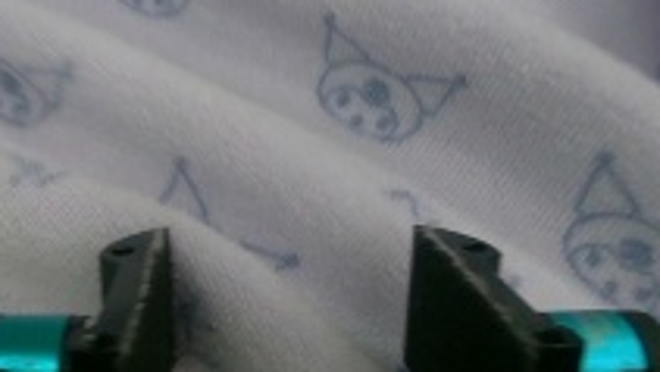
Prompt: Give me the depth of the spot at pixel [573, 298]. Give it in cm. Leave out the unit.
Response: 10.8

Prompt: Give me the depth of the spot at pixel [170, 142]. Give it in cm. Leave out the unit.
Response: 11.0

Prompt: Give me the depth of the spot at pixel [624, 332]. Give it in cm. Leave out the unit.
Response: 8.1

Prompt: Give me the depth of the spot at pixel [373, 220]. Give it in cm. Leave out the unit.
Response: 10.4

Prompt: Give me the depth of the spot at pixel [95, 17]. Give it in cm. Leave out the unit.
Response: 13.9

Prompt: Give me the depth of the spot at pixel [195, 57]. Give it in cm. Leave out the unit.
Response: 13.3

